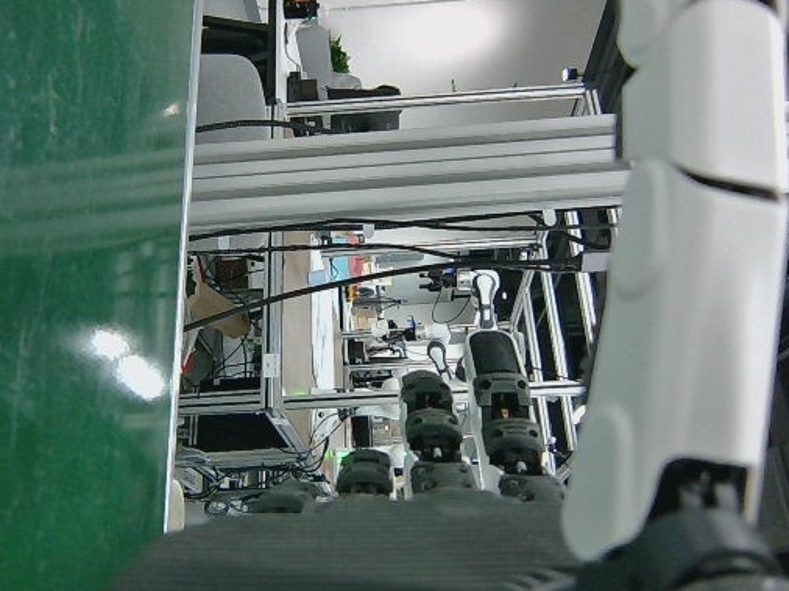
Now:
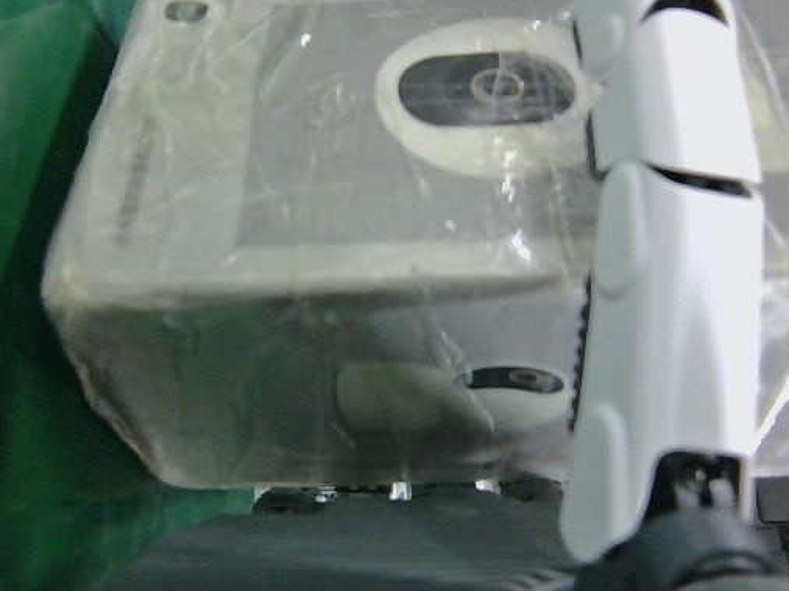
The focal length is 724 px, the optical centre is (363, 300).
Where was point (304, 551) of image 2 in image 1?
on the gripper
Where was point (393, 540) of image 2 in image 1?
on the gripper
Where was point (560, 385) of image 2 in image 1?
hidden
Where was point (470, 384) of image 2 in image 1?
hidden
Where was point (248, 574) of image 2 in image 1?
on the gripper
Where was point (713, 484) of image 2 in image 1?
on the gripper
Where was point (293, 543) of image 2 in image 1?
on the gripper
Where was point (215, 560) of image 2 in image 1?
on the gripper
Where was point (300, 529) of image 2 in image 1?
on the gripper
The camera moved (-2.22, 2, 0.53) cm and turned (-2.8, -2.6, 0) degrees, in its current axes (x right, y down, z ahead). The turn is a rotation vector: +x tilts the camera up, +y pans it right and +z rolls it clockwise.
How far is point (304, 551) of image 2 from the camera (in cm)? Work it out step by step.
Same point in image 1: it moves with the camera, so can't triangulate
Depth ≈ 9.3 cm
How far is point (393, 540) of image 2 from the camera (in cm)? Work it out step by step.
Same point in image 1: it moves with the camera, so can't triangulate
Depth ≈ 9.7 cm
